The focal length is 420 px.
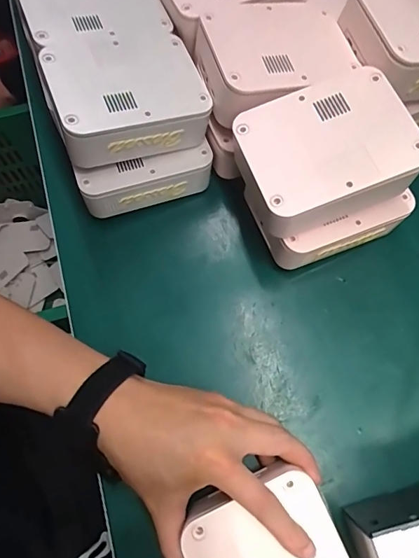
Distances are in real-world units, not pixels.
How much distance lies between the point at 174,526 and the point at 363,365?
7.81 inches

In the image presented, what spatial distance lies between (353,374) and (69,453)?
280 mm

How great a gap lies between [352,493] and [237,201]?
0.898 feet

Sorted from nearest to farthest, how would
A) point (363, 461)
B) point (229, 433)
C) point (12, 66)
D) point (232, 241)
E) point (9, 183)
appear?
1. point (229, 433)
2. point (363, 461)
3. point (232, 241)
4. point (12, 66)
5. point (9, 183)

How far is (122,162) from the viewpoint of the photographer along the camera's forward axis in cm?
36.8

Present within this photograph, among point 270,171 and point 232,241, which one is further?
point 232,241

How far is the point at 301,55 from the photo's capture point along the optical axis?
1.125ft

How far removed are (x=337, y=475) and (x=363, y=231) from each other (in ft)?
0.662

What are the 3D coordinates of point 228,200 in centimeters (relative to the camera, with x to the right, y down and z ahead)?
(2.0, -8.0, 41.8)

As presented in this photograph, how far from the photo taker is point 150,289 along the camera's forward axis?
0.421 metres

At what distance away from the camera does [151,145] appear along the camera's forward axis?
360 mm

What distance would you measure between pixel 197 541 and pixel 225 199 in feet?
0.954

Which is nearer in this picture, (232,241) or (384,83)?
(384,83)

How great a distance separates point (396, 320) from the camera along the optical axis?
1.224ft

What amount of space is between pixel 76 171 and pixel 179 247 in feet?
0.396

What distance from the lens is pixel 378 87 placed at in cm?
31.8

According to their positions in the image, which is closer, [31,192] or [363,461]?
[363,461]

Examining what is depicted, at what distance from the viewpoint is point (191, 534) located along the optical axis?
28.1cm

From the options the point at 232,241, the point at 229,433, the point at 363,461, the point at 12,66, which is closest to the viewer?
the point at 229,433

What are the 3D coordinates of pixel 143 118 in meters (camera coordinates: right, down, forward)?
(-0.053, -0.130, 0.333)

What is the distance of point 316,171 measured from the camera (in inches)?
11.96

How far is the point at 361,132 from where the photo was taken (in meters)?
0.309

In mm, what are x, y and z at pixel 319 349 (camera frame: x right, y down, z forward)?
(98, 62, 372)
